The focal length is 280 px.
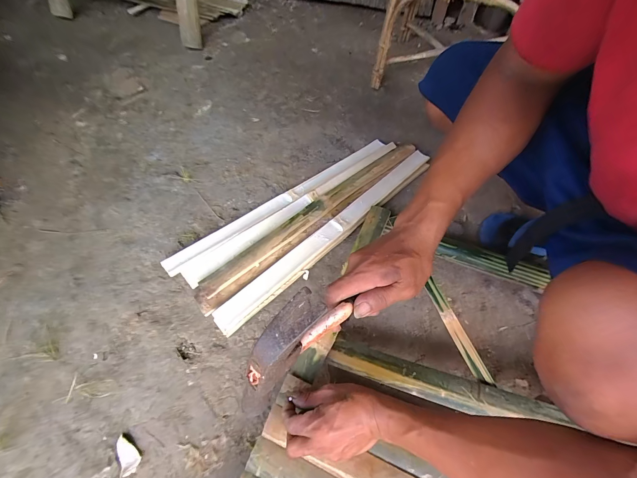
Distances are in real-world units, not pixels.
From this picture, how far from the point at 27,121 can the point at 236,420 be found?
1231mm

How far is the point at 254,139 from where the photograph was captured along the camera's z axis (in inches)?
33.74

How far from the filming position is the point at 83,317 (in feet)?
1.831

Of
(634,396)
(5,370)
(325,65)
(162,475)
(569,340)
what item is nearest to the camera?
(634,396)

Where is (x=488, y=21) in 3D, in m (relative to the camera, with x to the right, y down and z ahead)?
(0.704, -0.900, 1.178)

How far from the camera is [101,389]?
0.487 meters

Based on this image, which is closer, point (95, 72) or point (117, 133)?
point (117, 133)

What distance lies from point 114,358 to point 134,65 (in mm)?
1152

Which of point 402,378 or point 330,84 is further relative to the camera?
point 330,84

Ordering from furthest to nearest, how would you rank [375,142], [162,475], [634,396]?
[375,142] > [162,475] > [634,396]

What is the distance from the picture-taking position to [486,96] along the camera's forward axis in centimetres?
32.2

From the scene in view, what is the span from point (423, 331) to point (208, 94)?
1007 millimetres

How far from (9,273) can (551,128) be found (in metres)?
1.047

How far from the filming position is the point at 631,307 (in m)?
0.175

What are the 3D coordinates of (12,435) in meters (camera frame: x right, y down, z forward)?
(-0.497, 0.319, 0.461)

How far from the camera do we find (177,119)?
0.920 meters

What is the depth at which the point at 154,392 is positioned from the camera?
475 mm

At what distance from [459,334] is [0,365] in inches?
32.64

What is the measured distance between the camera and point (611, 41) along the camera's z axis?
205 mm

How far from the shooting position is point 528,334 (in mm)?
515

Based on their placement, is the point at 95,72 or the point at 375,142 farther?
the point at 95,72

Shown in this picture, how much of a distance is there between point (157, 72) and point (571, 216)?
1354 millimetres

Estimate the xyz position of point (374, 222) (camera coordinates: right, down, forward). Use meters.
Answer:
(0.117, -0.034, 0.588)
